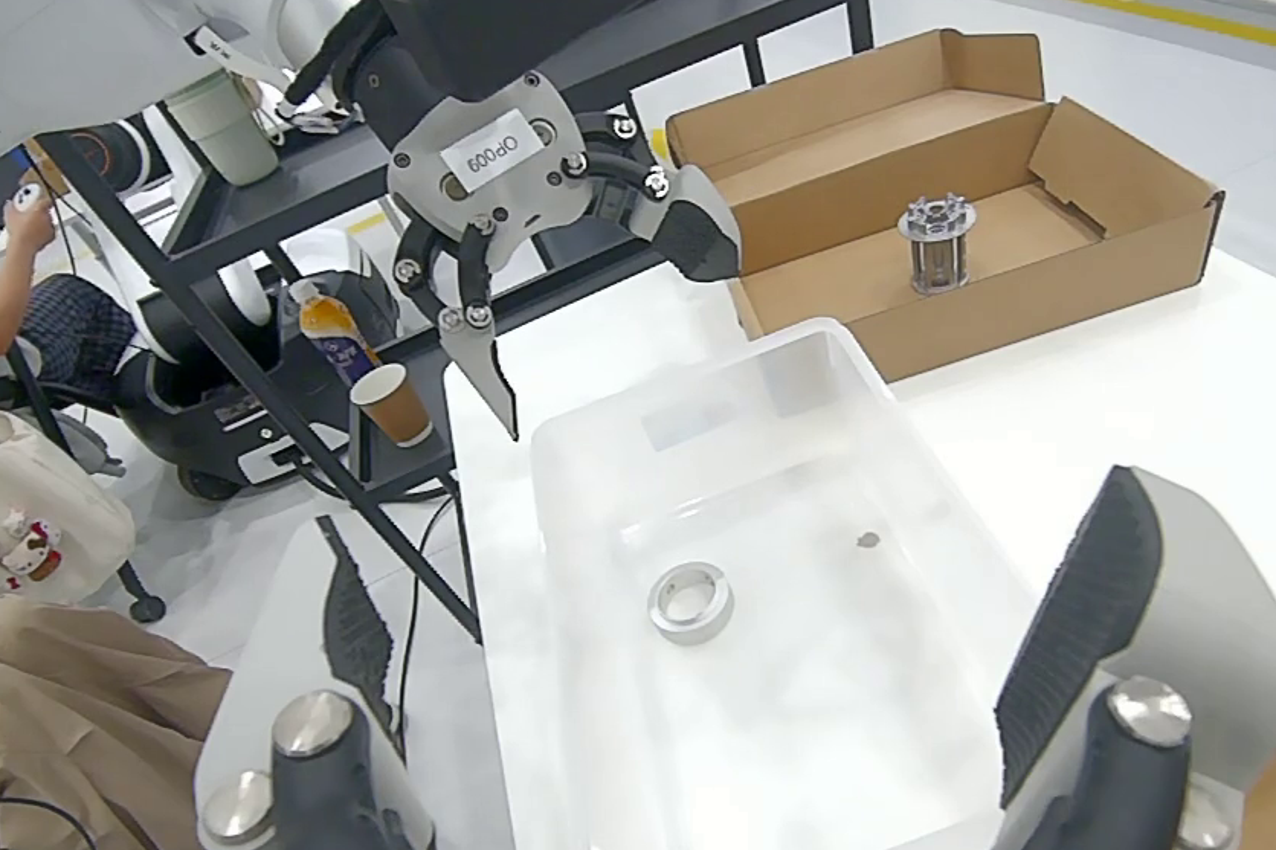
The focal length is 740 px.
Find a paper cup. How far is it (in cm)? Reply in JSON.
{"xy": [386, 394], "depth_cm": 105.1}
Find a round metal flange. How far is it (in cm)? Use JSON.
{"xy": [692, 602], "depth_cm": 42.8}
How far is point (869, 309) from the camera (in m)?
0.583
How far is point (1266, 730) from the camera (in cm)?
7.4
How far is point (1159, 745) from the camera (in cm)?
6.9
